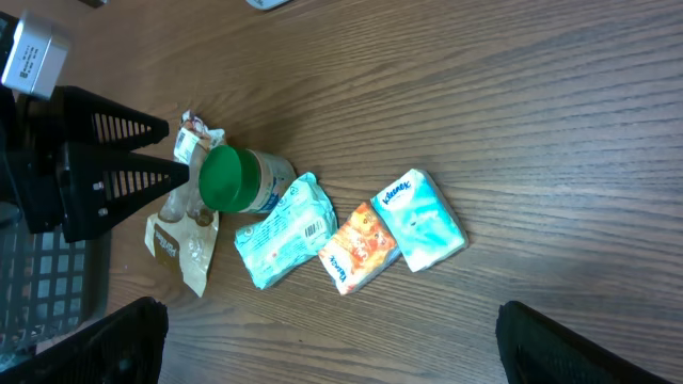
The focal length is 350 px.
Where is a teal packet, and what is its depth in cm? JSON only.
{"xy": [279, 243], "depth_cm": 36.6}
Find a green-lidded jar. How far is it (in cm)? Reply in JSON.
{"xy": [248, 176], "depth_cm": 32.8}
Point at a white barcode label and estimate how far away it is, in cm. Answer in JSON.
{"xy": [188, 139], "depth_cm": 46.3}
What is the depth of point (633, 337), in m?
0.224
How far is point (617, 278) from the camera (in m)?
0.231
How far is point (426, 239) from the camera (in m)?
0.277
